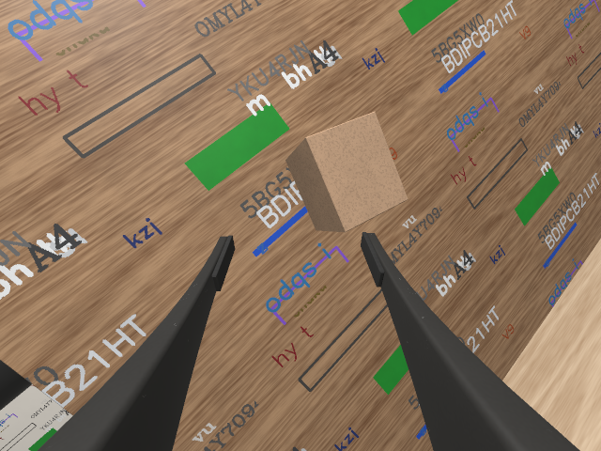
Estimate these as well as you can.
[request] Which is further into the scene, the box seen at (346, 175) or the surface at (225, 70)?
1) the surface at (225, 70)
2) the box seen at (346, 175)
[reply] 1)
[request] Which is further into the scene, the surface at (552, 178) or the surface at (40, 249)?
1) the surface at (40, 249)
2) the surface at (552, 178)
[reply] 2)
[request] Which is further into the scene, the surface at (285, 166) or the surface at (526, 21)?
1) the surface at (285, 166)
2) the surface at (526, 21)
[reply] 2)
